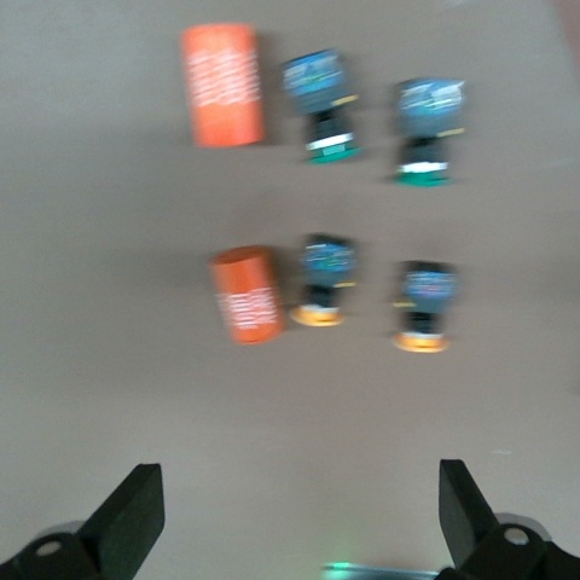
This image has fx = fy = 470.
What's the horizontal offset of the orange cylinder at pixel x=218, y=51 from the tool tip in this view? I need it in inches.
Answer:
Maybe 2.8 in to the left.
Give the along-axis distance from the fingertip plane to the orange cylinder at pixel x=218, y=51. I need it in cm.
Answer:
That'd be 18.4 cm.
